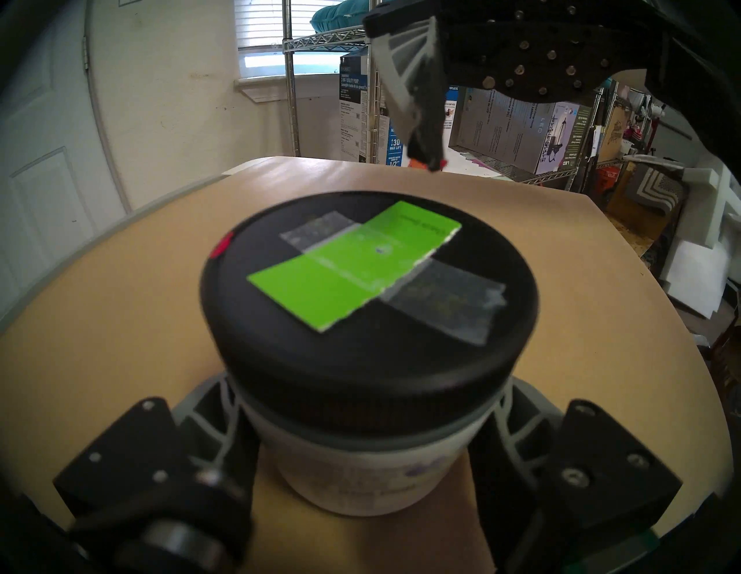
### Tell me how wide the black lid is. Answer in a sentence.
Side to side, the width of the black lid is about 0.068 meters.

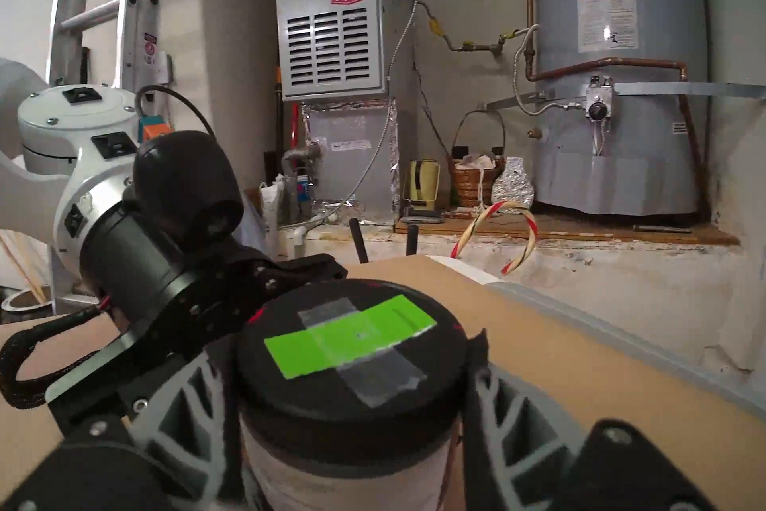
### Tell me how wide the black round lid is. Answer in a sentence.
Side to side, the width of the black round lid is about 0.062 meters.

